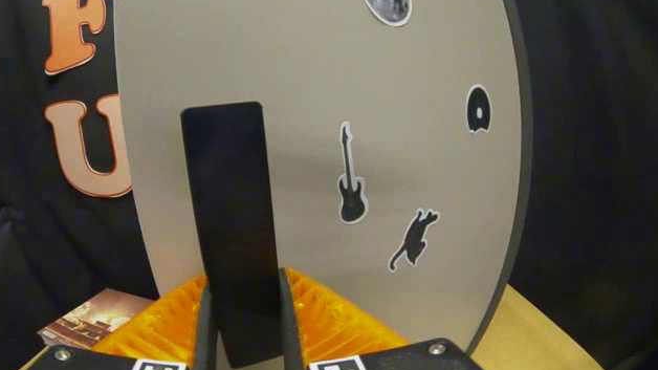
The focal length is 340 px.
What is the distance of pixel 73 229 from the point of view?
794 millimetres

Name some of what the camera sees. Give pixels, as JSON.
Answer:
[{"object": "black handle", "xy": [231, 221]}, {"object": "printed card", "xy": [93, 319]}]

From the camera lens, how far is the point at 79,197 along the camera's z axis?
78.8 cm

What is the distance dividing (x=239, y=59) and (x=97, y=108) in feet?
2.656

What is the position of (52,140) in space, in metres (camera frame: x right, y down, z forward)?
(-0.767, -0.112, 0.732)

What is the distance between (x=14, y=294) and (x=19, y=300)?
2.8cm

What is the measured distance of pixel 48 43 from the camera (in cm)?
63.9

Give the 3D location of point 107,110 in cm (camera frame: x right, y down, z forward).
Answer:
(-56.2, -20.5, 72.6)

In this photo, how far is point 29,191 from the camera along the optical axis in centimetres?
74.7

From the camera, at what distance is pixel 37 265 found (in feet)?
2.487

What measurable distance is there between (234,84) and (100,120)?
2.636 feet

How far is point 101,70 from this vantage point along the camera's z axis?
692 mm

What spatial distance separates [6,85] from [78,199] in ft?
1.559

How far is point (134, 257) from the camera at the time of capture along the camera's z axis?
0.839 metres

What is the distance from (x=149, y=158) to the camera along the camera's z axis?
0.134 m
